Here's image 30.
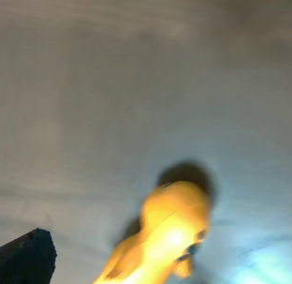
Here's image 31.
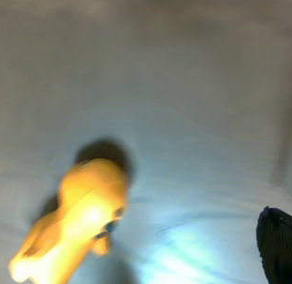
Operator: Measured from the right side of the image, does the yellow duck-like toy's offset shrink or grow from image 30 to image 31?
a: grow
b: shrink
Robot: a
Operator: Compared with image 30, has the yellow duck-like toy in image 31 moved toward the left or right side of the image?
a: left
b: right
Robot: a
